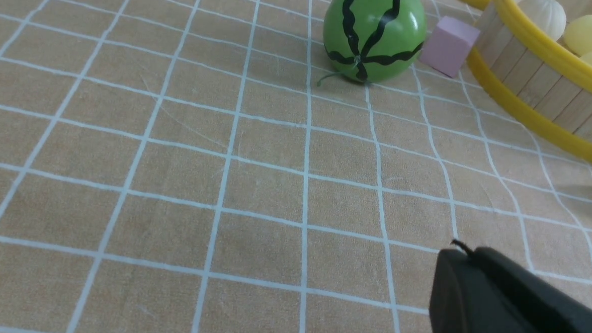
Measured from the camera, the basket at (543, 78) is 14.3 inches away.
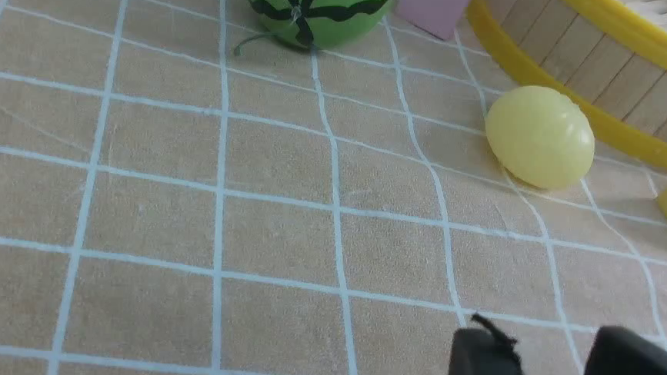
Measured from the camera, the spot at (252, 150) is 11.1 inches away.
